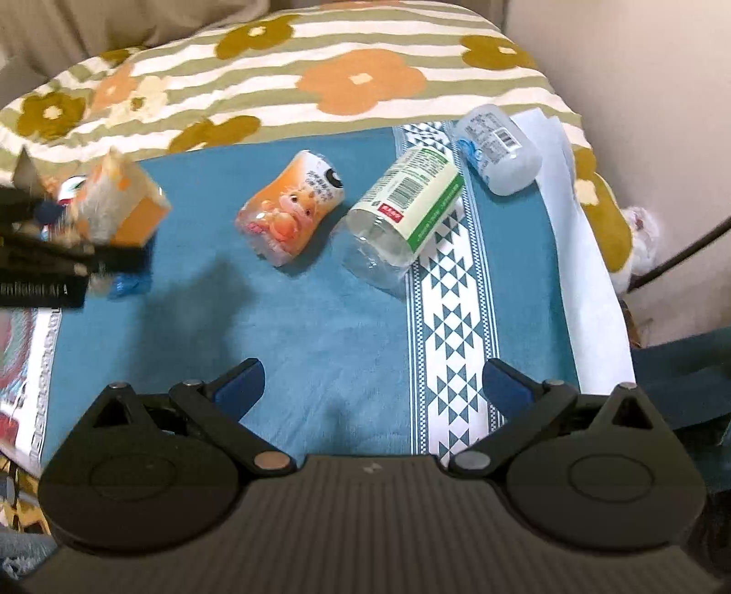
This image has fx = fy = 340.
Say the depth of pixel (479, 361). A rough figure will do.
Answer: In this image, the depth of pixel (479, 361) is roughly 0.24 meters.
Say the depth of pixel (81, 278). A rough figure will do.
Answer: In this image, the depth of pixel (81, 278) is roughly 0.11 meters.
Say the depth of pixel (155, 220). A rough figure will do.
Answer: In this image, the depth of pixel (155, 220) is roughly 0.16 meters.
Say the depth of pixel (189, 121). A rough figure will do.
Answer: In this image, the depth of pixel (189, 121) is roughly 0.68 meters.
